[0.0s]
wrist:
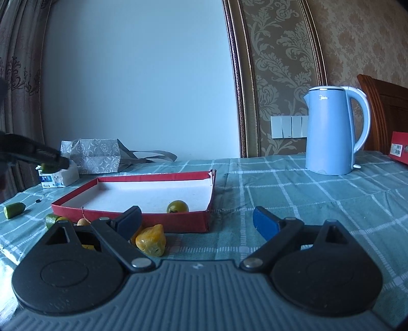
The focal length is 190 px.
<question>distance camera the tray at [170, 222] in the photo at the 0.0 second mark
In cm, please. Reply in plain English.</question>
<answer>Looks like 26.1cm.</answer>
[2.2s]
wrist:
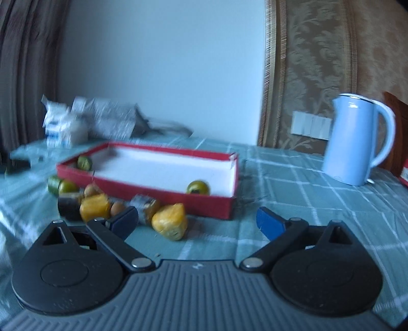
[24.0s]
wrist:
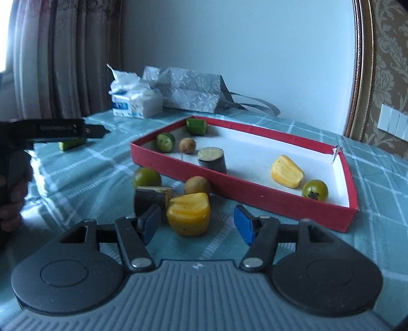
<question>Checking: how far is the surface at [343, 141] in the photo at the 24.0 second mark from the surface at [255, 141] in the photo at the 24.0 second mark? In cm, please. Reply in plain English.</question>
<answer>Somewhere around 30.9cm.</answer>
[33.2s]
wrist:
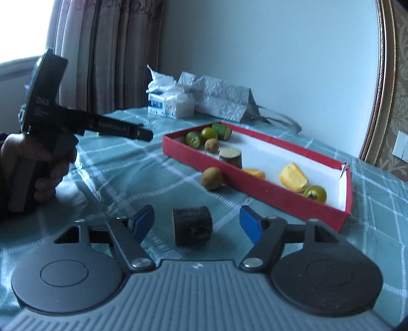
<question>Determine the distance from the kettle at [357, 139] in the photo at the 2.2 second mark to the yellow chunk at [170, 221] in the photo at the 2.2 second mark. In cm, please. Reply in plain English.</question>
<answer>approx 47.8cm</answer>
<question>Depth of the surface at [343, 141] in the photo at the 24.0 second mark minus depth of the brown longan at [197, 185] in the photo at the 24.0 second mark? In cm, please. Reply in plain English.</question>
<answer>By about 21.6cm.</answer>
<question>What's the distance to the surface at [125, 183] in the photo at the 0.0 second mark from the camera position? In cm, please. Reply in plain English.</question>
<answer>The camera is 46.3cm from the surface at [125, 183] in the photo at the 0.0 second mark.</answer>
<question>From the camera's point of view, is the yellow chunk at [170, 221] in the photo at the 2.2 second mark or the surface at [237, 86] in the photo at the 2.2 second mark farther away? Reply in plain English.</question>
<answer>That's the surface at [237, 86] in the photo at the 2.2 second mark.</answer>
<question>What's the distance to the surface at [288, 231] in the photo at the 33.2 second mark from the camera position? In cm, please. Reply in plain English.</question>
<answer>It's roughly 8.1cm from the lens.</answer>
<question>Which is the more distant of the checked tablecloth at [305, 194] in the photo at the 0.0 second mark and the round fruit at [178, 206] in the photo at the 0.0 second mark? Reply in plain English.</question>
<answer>It's the checked tablecloth.</answer>
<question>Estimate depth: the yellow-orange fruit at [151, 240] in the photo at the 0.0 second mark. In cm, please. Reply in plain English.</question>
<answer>Depth: 20.9cm.</answer>
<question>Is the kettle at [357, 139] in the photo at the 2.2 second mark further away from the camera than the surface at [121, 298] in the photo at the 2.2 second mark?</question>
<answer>Yes.</answer>
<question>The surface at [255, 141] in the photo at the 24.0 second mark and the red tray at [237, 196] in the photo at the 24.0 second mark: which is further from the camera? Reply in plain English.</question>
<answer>The surface at [255, 141] in the photo at the 24.0 second mark, it's more distant.</answer>
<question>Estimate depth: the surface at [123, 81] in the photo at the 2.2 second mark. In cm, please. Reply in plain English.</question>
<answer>It's 85.6cm away.</answer>
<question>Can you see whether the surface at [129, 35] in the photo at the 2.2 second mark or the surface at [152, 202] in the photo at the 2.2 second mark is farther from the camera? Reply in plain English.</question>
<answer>The surface at [129, 35] in the photo at the 2.2 second mark, I'd say.</answer>
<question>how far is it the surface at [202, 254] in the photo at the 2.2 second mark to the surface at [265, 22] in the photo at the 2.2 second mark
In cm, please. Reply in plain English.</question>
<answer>About 80.7cm.</answer>
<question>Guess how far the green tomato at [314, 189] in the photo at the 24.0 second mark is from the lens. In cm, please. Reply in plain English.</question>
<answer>Its depth is about 18.7cm.</answer>
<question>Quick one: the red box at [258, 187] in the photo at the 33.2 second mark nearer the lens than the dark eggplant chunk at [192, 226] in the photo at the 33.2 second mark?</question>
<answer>No.</answer>
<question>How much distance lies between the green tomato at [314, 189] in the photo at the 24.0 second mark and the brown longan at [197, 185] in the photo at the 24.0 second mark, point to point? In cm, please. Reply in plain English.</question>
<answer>Around 13.6cm.</answer>
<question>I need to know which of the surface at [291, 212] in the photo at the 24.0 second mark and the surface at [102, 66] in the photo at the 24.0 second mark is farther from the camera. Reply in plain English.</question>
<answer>The surface at [102, 66] in the photo at the 24.0 second mark lies farther out.</answer>
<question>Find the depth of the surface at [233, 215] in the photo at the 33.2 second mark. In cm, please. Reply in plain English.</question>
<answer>I'd estimate 21.4cm.</answer>
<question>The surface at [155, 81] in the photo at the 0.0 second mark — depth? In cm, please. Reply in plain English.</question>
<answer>82.5cm or so.</answer>
